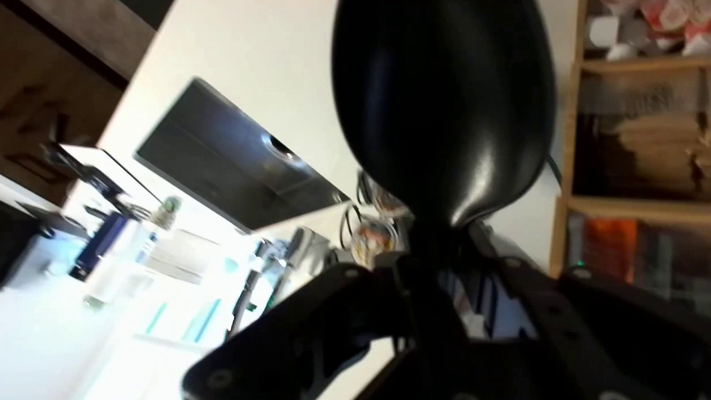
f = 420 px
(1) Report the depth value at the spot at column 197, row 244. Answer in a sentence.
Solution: From the viewpoint of this photo, the spot at column 197, row 244 is 161.6 cm away.
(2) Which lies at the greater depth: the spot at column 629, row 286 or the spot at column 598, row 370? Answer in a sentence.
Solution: In terms of distance to the camera, between the spot at column 629, row 286 and the spot at column 598, row 370 the larger belongs to the spot at column 629, row 286.
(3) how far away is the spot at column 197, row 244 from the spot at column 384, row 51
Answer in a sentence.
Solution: In the real scene, the spot at column 384, row 51 and the spot at column 197, row 244 are separated by 162.5 cm, point to point.
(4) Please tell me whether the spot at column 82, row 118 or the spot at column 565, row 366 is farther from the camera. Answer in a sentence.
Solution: For the spot at column 82, row 118 versus the spot at column 565, row 366, the deeper object is the spot at column 82, row 118.
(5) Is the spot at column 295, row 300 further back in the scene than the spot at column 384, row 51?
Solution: no
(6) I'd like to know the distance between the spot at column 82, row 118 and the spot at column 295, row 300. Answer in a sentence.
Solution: Taking depth into account, the spot at column 82, row 118 and the spot at column 295, row 300 are 287.0 cm apart.
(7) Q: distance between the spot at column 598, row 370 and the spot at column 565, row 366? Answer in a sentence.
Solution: From the spot at column 598, row 370 to the spot at column 565, row 366 it is 0.6 cm.
